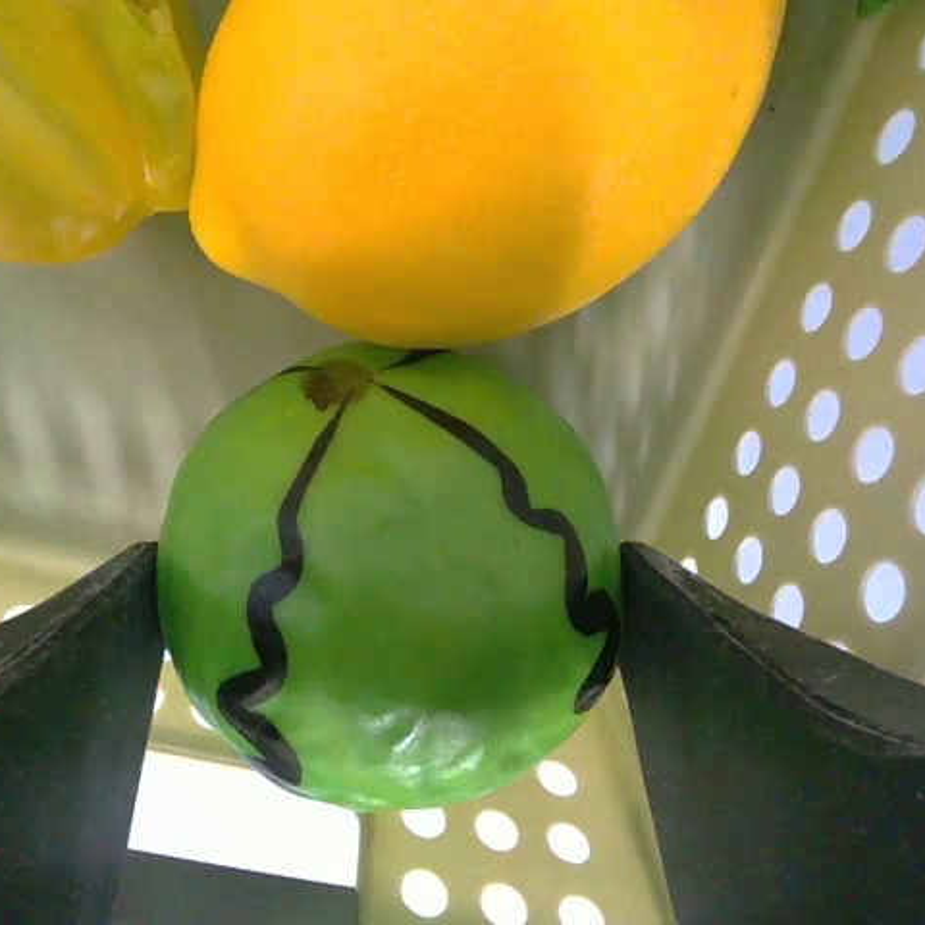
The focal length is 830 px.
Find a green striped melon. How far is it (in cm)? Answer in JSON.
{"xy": [394, 521], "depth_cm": 11.0}
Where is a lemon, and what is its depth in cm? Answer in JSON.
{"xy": [478, 133], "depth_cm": 10.1}
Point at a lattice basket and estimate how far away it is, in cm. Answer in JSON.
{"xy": [922, 290], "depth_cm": 12.3}
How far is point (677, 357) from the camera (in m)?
0.17
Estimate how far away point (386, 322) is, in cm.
11.9
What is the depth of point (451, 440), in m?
0.12
